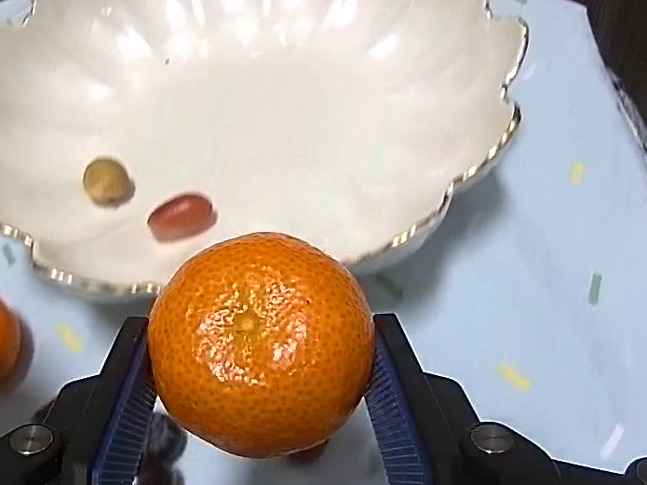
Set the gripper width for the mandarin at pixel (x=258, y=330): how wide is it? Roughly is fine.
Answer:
around 4 centimetres
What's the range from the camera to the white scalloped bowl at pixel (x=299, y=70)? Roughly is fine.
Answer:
around 33 centimetres
